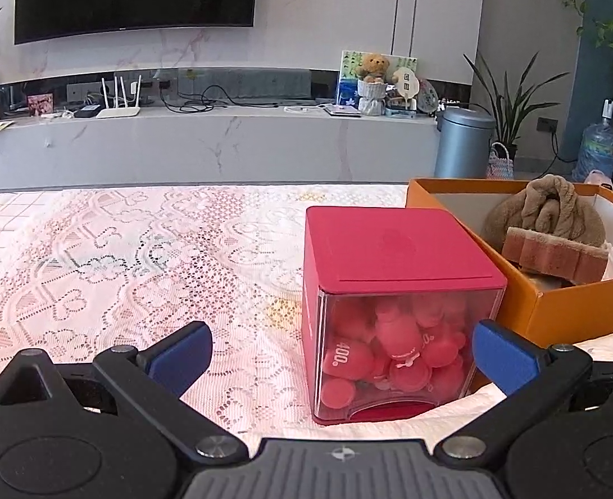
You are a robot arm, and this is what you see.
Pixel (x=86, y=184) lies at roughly 1.72m from the camera.
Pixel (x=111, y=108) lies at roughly 1.74m from the camera.
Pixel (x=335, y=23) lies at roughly 1.76m from the camera.
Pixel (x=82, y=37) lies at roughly 1.60m from the camera.
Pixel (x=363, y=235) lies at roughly 0.26m from the camera.
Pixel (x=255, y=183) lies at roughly 1.84m from the camera.
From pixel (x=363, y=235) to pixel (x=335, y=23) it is 1.83m.
